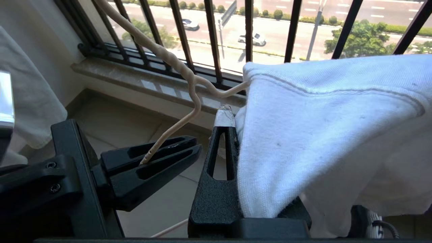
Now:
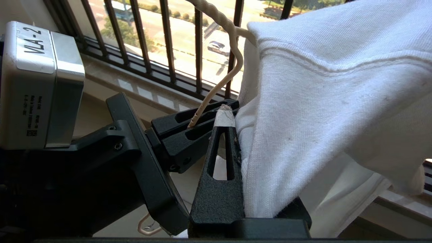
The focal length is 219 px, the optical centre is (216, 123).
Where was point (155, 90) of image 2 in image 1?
[177, 86]
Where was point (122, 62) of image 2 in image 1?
[142, 63]
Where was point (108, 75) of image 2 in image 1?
[132, 77]
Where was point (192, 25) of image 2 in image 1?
[204, 14]
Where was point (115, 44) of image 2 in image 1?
[134, 46]
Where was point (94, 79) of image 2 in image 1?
[118, 83]
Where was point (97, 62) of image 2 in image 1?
[119, 66]
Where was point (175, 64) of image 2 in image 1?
[193, 57]
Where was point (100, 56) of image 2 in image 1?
[122, 60]
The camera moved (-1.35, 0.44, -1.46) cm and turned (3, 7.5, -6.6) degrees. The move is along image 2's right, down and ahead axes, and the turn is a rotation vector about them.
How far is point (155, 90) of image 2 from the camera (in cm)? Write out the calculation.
Same point in image 1: (177, 86)
Lens distortion: small
With the camera's turn undone = (177, 86) rotated by (-3, -7.5, 6.6) degrees = (151, 91)
Parallax in x = 151 - 155 = -4 px, too small to triangulate
Depth by eye ≈ 93.8 cm
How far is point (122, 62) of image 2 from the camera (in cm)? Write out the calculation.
Same point in image 1: (142, 63)
Lens distortion: small
With the camera's turn undone = (142, 63) rotated by (-3, -7.5, 6.6) degrees = (117, 62)
Parallax in x = 117 - 122 = -5 px, too small to triangulate
Depth by eye ≈ 97.3 cm
